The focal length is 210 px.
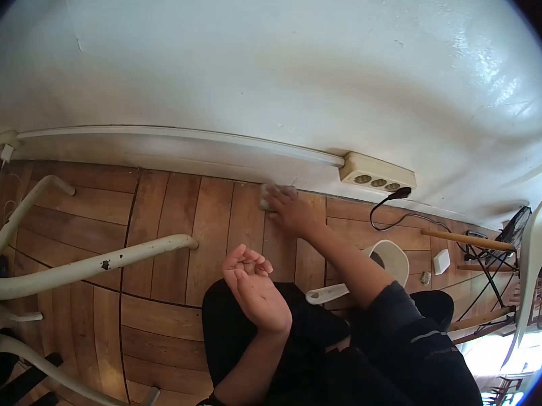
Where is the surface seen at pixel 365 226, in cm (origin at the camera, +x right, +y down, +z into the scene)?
(27.8, 6.7, 56.3)

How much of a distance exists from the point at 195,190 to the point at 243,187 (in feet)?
0.382

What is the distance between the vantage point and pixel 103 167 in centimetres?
41.2

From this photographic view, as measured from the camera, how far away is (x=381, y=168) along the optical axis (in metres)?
0.371

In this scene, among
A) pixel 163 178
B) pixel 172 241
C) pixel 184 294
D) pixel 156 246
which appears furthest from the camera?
pixel 163 178

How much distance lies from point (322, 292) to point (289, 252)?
13.1 cm

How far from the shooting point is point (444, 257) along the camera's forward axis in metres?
0.565

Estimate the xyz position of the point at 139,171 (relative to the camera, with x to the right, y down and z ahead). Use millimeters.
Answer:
(-333, -82, 450)

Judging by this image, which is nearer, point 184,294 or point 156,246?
point 156,246

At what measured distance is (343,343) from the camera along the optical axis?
371 millimetres

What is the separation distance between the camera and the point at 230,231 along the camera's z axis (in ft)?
1.546

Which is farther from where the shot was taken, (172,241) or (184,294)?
(184,294)

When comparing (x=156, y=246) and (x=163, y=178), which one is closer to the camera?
(x=156, y=246)

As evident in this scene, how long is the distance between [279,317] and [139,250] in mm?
206

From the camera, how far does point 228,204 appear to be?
49.2 centimetres

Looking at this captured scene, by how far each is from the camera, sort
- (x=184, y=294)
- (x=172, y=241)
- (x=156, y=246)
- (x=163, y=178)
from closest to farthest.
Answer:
(x=156, y=246), (x=172, y=241), (x=184, y=294), (x=163, y=178)

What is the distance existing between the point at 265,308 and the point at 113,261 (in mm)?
200

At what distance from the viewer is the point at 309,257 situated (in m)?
0.501

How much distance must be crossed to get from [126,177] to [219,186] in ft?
0.813

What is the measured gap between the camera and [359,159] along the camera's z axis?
35.7cm

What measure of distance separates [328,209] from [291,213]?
153 millimetres

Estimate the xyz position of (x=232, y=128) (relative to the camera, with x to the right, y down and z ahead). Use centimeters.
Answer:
(-6.3, -12.6, 33.2)

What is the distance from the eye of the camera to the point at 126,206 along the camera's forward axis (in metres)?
0.419
